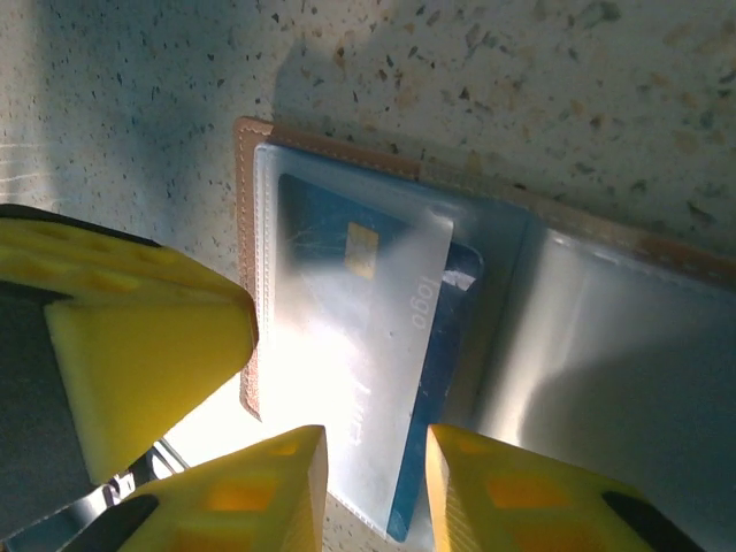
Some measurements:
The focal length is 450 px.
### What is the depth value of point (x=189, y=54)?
Approx. 13.6 cm

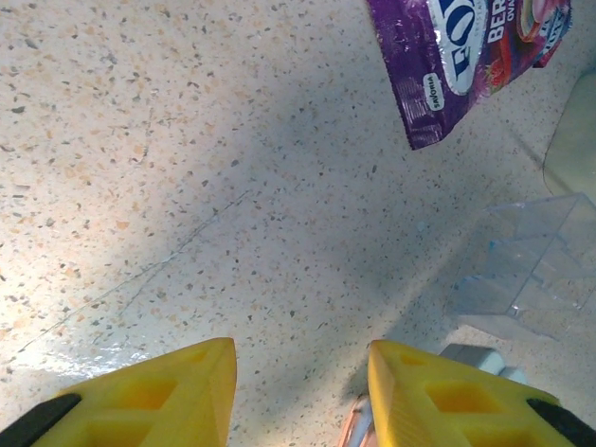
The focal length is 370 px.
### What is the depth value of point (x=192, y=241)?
Approx. 18.7 cm

